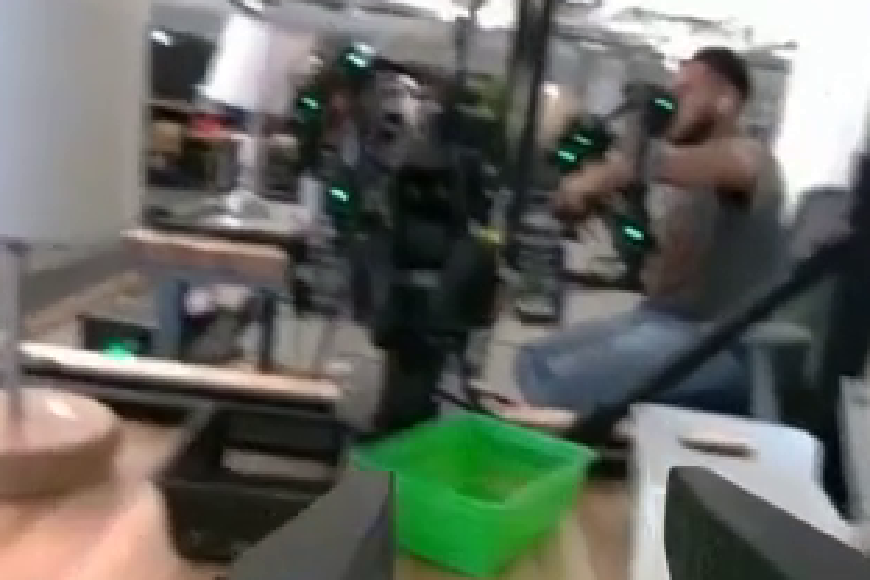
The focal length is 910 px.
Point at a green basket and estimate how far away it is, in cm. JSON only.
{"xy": [489, 511], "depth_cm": 55.7}
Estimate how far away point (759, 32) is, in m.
3.955
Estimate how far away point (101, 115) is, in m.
0.577
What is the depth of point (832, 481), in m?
0.762
